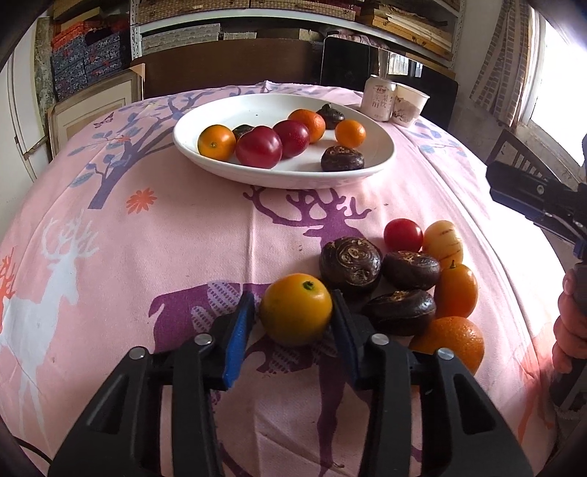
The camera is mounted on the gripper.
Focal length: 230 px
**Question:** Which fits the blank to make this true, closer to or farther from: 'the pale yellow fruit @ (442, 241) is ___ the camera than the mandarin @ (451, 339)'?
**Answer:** Farther from

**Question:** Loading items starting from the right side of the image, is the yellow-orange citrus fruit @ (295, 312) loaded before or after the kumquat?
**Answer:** After

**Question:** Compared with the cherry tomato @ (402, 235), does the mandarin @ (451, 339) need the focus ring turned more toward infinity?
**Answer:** No

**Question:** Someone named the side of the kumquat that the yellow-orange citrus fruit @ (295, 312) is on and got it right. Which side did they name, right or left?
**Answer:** Left

